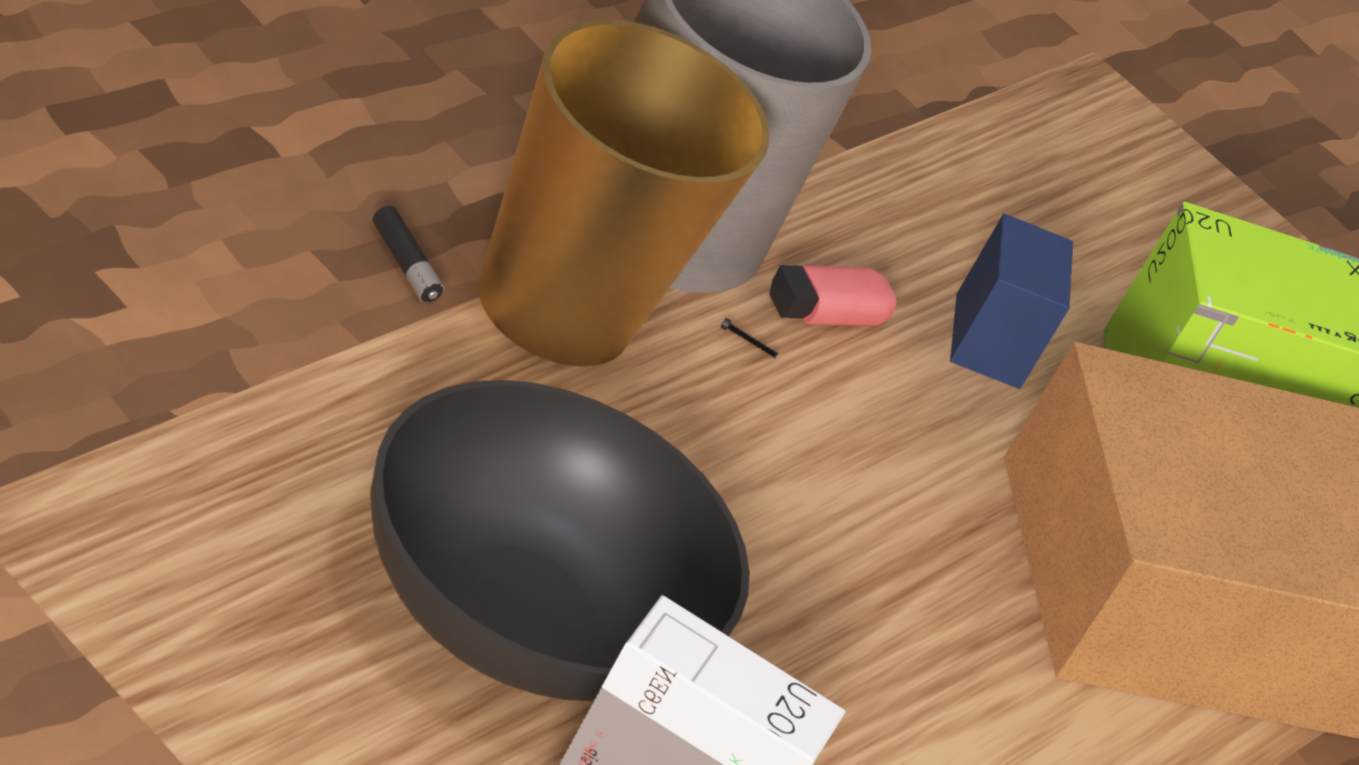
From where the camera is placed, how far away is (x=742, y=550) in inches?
51.29

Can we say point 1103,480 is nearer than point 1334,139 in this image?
Yes

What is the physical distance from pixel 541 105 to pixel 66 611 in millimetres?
269

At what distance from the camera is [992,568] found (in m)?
1.423

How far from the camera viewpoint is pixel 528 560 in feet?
4.329

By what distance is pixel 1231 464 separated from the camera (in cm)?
141.5

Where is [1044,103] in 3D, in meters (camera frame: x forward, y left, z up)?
(1.678, -0.167, 0.127)

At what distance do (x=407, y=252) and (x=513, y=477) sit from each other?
0.406 ft

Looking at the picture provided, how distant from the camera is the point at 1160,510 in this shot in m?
1.377

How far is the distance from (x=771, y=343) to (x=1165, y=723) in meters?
0.221

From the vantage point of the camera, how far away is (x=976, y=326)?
1495mm

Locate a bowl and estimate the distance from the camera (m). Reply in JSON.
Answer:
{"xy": [546, 532], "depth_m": 1.332}

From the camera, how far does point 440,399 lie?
130.1cm

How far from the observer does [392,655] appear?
1.265 m

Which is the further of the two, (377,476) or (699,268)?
(699,268)

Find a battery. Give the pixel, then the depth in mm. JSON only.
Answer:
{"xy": [408, 253], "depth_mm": 1411}

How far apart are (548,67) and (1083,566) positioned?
275mm

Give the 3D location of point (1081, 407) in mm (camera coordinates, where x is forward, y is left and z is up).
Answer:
(1417, -155, -10)
